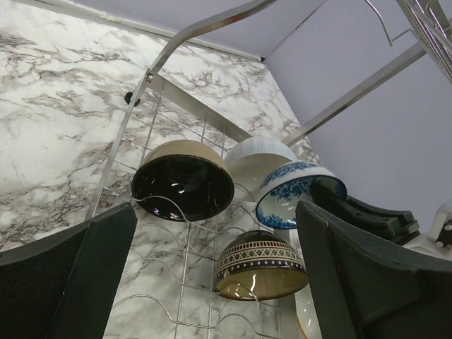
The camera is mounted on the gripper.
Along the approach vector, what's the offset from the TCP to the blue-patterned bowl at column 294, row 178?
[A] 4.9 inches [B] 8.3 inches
A
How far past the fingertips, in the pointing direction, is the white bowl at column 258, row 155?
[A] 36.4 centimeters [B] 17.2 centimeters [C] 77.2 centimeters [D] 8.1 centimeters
B
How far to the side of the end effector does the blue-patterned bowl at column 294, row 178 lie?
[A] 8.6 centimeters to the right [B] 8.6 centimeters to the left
A
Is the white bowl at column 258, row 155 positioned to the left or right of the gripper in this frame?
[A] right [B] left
A
